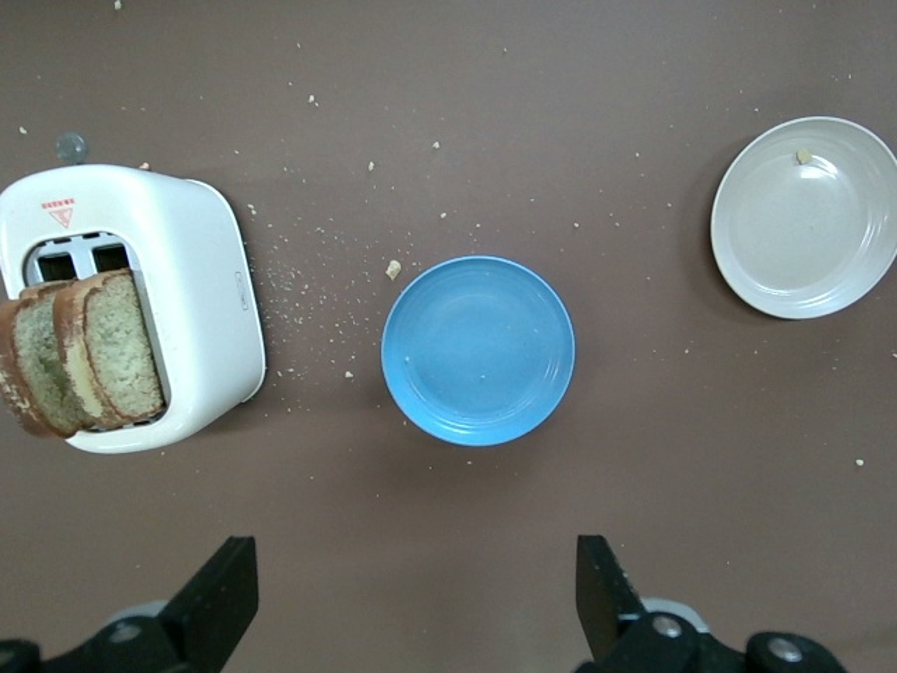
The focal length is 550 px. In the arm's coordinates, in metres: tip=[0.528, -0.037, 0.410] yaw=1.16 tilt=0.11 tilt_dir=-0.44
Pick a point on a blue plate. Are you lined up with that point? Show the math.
Blue plate: pixel (478, 335)
Going straight down, the gripper lands at: (444, 324)
Error right in the picture ≈ 0.036 m
Error up in the picture ≈ -0.013 m
Picture right, in the arm's axes = (cos(yaw), sin(yaw)) = (cos(1.16), sin(1.16)) = (0.399, 0.917)
Picture up, in the arm's axes = (-sin(yaw), cos(yaw)) = (-0.917, 0.399)
Move = error right · picture right + error up · picture up = 0.036 · (0.399, 0.917) + (-0.013) · (-0.917, 0.399) = (0.026, 0.028) m
Goal = tip + move = (0.528, -0.037) + (0.026, 0.028) = (0.554, -0.009) m
Distance to move = √(0.026² + 0.028²) = 0.038 m
Lined up (within 0.02 m)? 0.038 ≥ 0.02, so no
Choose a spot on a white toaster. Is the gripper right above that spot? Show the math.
White toaster: pixel (76, 220)
Going straight down, the gripper lands at: (444, 324)
Error right in the picture ≈ -0.264 m
Error up in the picture ≈ 0.108 m
Picture right, in the arm's axes = (cos(yaw), sin(yaw)) = (cos(1.16), sin(1.16)) = (0.399, 0.917)
Picture up, in the arm's axes = (-sin(yaw), cos(yaw)) = (-0.917, 0.399)
Move = error right · picture right + error up · picture up = -0.264 · (0.399, 0.917) + 0.108 · (-0.917, 0.399) = (-0.204, -0.199) m
Goal = tip + move = (0.528, -0.037) + (-0.204, -0.199) = (0.324, -0.236) m
Distance to move = √((-0.204)² + (-0.199)²) = 0.285 m
Lined up (within 0.02 m)? 0.285 ≥ 0.02, so no
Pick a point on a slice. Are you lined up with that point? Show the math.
Slice: pixel (101, 330)
Going straight down, the gripper lands at: (444, 324)
Error right in the picture ≈ -0.227 m
Error up in the picture ≈ 0.034 m
Picture right, in the arm's axes = (cos(yaw), sin(yaw)) = (cos(1.16), sin(1.16)) = (0.399, 0.917)
Picture up, in the arm's axes = (-sin(yaw), cos(yaw)) = (-0.917, 0.399)
Move = error right · picture right + error up · picture up = -0.227 · (0.399, 0.917) + 0.034 · (-0.917, 0.399) = (-0.122, -0.195) m
Goal = tip + move = (0.528, -0.037) + (-0.122, -0.195) = (0.406, -0.232) m
Distance to move = √((-0.122)² + (-0.195)²) = 0.230 m
Lined up (within 0.02 m)? 0.230 ≥ 0.02, so no
